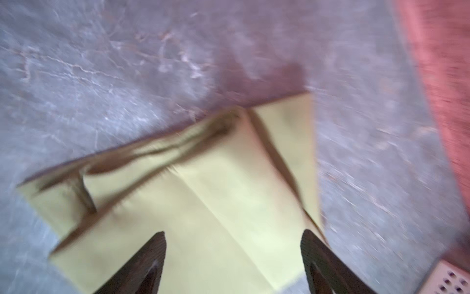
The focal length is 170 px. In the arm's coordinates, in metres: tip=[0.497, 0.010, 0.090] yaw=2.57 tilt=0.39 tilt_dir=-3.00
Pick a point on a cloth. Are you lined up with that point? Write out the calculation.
Cloth: at (248, 201)
Spot straight below the gripper: (216, 194)
Offset right in the picture ≈ 0.026 m
Offset up in the picture ≈ -0.005 m
Picture right, in the arm's axes = (cos(yaw), sin(yaw)) = (cos(2.57), sin(2.57)) = (-0.841, 0.541)
Picture up, in the arm's axes = (-sin(yaw), cos(yaw)) = (-0.541, -0.841)
Move = offset right × picture right + offset up × picture up = 0.026 × (-0.841, 0.541) + (-0.005) × (-0.541, -0.841) = (-0.019, 0.018) m
Goal = tip + move = (0.497, 0.010) + (-0.019, 0.018) = (0.478, 0.028) m
Distance to move = √((-0.019)² + 0.018²) = 0.026 m
Lined up (within 0.02 m)? 0.026 ≥ 0.02, so no
